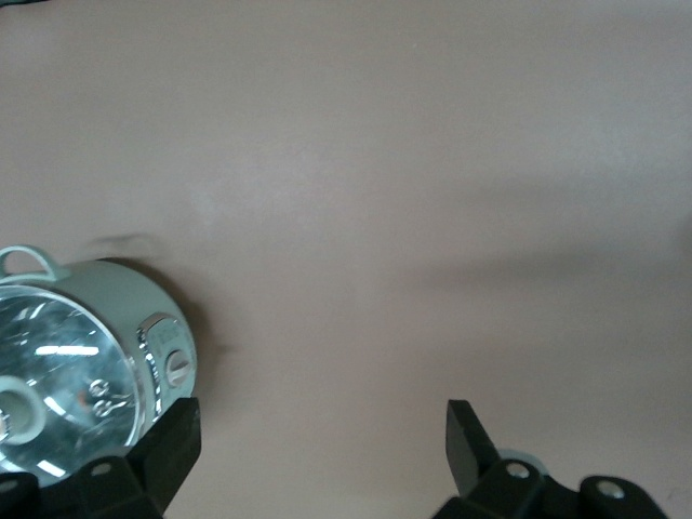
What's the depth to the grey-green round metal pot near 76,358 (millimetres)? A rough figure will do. 497
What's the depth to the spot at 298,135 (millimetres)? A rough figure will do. 494
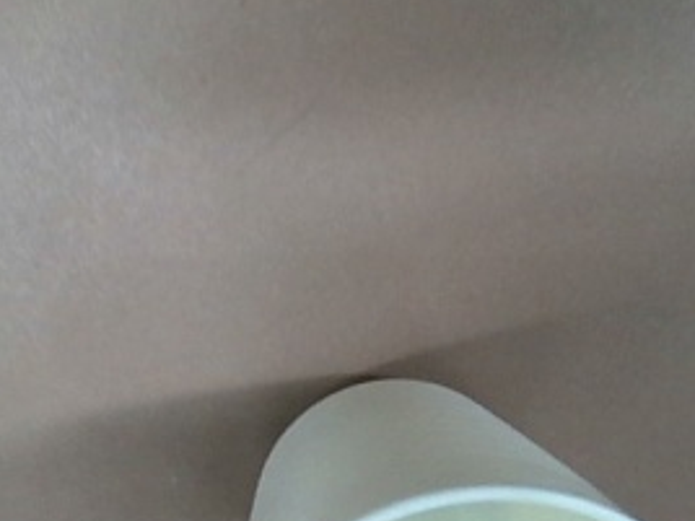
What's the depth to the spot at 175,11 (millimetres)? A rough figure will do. 203
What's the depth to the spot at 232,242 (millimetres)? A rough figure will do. 211
